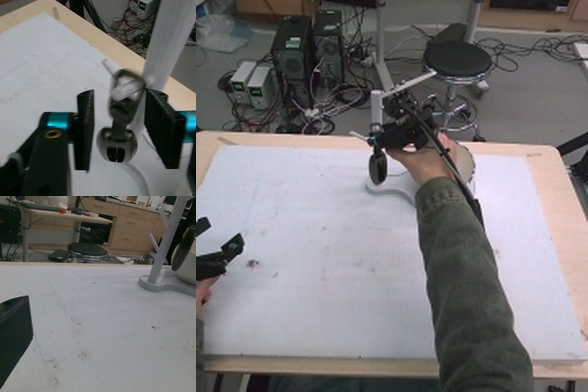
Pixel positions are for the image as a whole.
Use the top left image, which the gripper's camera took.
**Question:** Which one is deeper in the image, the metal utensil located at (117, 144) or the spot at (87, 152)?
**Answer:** The metal utensil located at (117, 144) sits farther back.

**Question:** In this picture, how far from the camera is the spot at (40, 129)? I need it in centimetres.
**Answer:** The spot at (40, 129) sits about 7.6 centimetres away.

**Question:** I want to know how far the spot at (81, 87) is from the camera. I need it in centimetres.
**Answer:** Depth: 35.6 centimetres.

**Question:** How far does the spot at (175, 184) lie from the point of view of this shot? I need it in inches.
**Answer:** Maybe 9.9 inches.

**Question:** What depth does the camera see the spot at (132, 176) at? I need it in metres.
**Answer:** That's 0.266 metres.

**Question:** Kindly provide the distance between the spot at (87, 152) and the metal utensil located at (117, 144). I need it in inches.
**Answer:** About 2.9 inches, straight-line.

